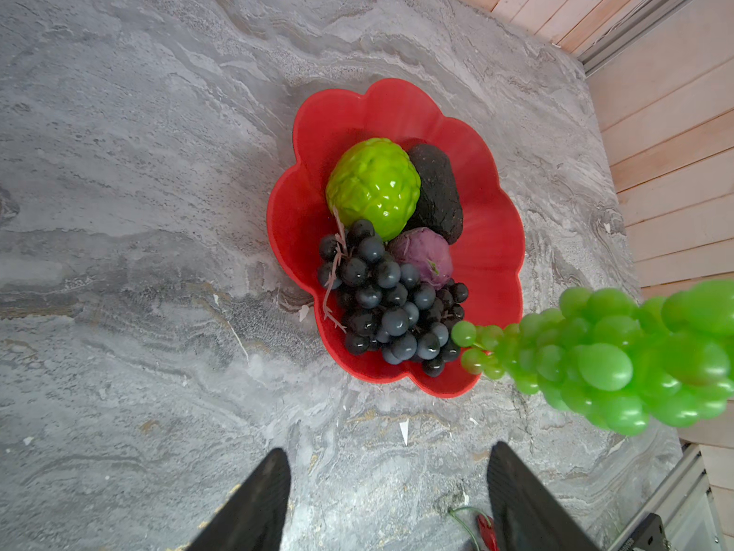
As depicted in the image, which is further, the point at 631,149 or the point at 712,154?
the point at 631,149

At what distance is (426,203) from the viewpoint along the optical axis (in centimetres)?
27.4

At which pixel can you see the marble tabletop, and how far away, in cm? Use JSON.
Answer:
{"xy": [144, 284], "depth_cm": 21.2}

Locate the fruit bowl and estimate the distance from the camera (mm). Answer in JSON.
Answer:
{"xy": [497, 264], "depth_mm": 318}

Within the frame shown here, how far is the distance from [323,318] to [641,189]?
701mm

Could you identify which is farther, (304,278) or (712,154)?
(712,154)

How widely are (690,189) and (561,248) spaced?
1.055 feet

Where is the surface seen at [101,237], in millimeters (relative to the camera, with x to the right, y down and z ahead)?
(-164, -22, 208)

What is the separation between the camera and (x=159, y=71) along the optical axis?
24.3 centimetres

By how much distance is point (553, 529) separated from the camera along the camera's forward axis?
5.9 cm

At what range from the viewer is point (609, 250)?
50.8 centimetres

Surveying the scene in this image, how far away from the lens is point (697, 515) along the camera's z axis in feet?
1.58

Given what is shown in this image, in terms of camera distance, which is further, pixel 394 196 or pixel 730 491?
pixel 730 491

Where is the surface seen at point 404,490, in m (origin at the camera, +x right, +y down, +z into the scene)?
(0.032, 0.171, 0.262)

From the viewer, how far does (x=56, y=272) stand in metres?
0.20

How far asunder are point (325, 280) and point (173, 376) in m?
0.11

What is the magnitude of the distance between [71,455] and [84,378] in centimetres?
3.8

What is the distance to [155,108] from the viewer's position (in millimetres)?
237

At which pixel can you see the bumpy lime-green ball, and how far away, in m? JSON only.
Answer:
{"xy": [374, 188], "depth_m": 0.225}

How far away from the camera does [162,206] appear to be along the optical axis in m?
0.23
